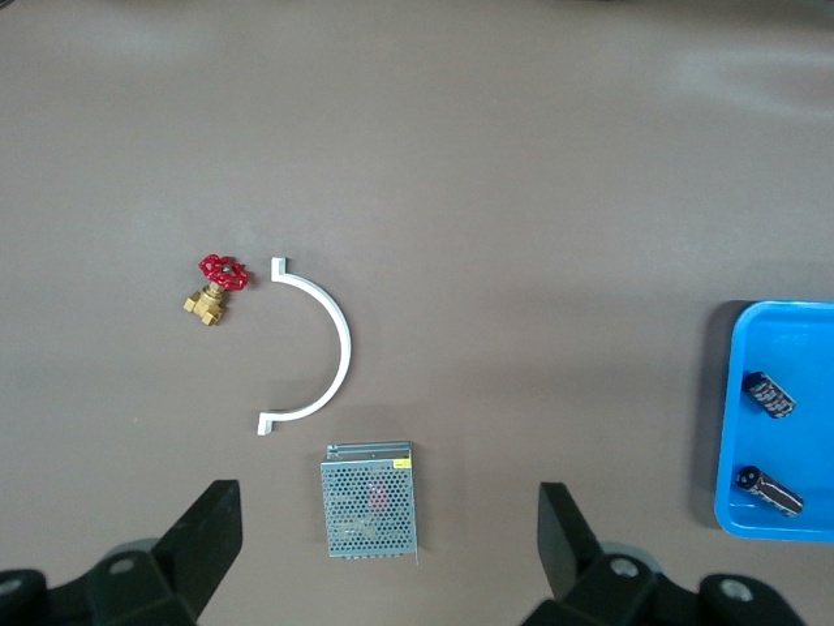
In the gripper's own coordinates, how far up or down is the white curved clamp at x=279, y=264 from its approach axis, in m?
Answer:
Up by 0.087 m
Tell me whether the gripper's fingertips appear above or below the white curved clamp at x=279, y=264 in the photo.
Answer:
Below
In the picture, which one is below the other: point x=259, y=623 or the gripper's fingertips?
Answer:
Point x=259, y=623
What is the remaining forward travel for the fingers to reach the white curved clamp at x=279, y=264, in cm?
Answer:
38.8 cm
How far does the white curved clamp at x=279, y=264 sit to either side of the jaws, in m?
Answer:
Left by 0.143 m
